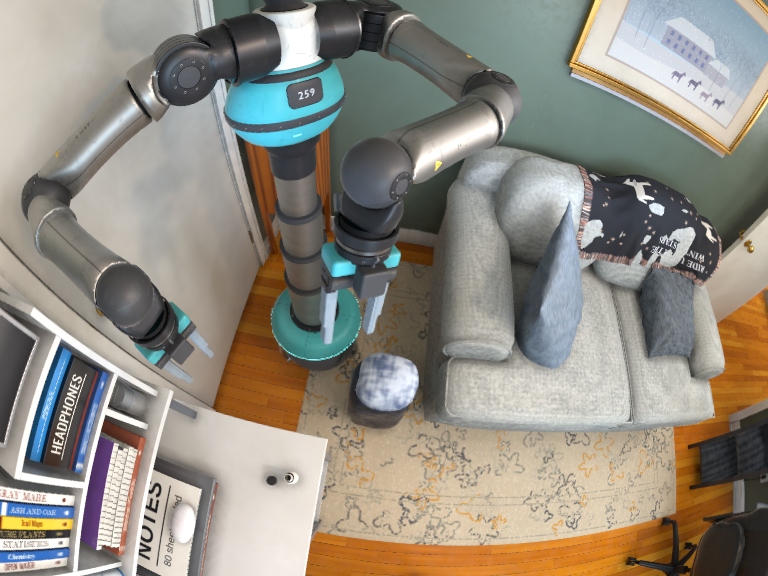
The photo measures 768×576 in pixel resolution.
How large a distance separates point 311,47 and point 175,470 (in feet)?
2.985

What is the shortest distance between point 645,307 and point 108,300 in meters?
1.797

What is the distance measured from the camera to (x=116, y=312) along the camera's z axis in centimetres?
27.2

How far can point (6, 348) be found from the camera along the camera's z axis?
0.233 m

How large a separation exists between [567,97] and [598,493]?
191.3 cm

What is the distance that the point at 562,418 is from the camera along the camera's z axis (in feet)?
3.427

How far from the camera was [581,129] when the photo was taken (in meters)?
1.207

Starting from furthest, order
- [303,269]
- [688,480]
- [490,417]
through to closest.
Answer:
1. [688,480]
2. [490,417]
3. [303,269]

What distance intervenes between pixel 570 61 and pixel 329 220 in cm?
147.6

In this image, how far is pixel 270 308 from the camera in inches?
67.31

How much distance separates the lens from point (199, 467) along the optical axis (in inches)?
26.10

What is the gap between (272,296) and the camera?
1.747m

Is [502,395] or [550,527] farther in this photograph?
[550,527]

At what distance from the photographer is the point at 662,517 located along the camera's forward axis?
1.204 m

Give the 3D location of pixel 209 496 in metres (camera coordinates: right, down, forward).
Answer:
(-0.393, 0.470, 0.595)

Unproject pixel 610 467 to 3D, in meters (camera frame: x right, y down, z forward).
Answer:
(1.235, 0.979, 1.385)

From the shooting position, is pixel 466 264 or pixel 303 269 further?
pixel 466 264

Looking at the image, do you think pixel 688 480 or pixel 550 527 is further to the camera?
pixel 688 480

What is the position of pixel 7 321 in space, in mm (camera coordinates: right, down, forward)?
(-475, 42, 236)

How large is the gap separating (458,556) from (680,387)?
1288mm

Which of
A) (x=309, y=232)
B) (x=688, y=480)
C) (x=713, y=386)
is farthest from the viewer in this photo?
(x=713, y=386)

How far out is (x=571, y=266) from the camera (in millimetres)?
986

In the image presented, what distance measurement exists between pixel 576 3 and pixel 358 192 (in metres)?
1.247
